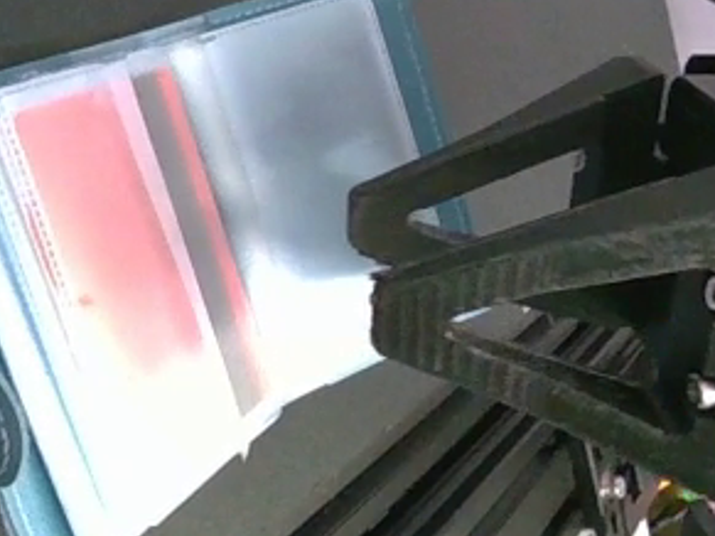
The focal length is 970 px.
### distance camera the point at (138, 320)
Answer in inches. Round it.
Approximately 8 in

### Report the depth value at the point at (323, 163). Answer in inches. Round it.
Approximately 10 in

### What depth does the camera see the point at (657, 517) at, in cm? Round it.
Approximately 49 cm

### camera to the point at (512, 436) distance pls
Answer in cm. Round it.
Approximately 39 cm

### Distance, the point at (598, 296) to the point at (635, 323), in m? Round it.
Approximately 0.01 m

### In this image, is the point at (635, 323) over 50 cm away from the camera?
No

